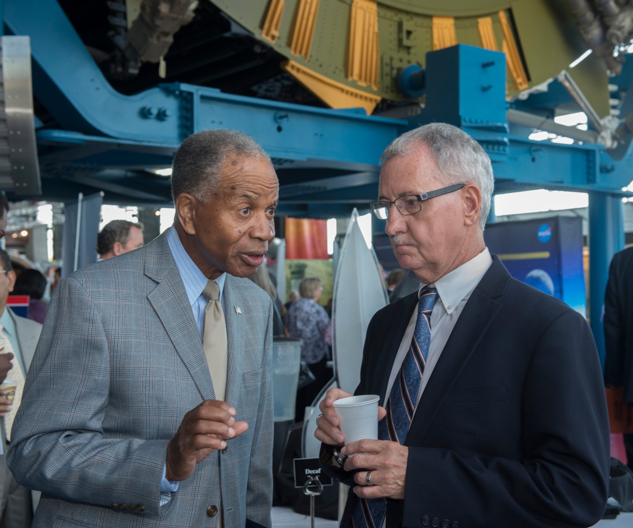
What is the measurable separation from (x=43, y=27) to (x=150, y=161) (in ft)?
5.97

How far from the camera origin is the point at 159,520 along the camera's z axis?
1.50m

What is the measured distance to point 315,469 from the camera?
2568mm

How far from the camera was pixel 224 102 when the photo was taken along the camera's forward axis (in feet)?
16.1

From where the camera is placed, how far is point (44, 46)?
13.5 ft

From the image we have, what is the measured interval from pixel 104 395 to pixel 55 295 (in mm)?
303

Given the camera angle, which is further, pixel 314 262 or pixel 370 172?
pixel 314 262

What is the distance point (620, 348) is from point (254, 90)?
23.1 feet

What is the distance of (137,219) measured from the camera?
33.9 ft

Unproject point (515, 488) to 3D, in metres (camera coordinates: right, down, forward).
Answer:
(0.47, 0.53, 1.31)

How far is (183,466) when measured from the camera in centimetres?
134

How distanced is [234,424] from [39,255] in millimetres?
35877

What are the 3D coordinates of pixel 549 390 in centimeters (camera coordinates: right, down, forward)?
(56, 30, 134)

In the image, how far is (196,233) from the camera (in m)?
1.68

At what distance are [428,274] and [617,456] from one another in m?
3.97

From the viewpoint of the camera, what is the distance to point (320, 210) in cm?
1015

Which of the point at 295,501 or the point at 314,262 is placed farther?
the point at 314,262

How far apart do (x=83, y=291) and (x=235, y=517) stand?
78 cm

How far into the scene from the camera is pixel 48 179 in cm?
740

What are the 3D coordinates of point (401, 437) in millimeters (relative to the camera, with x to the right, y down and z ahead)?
(239, 489, 1565)

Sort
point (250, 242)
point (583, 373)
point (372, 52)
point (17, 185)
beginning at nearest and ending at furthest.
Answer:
point (583, 373), point (250, 242), point (17, 185), point (372, 52)

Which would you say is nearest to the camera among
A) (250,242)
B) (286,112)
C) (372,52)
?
(250,242)

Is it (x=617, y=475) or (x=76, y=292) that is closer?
(x=76, y=292)
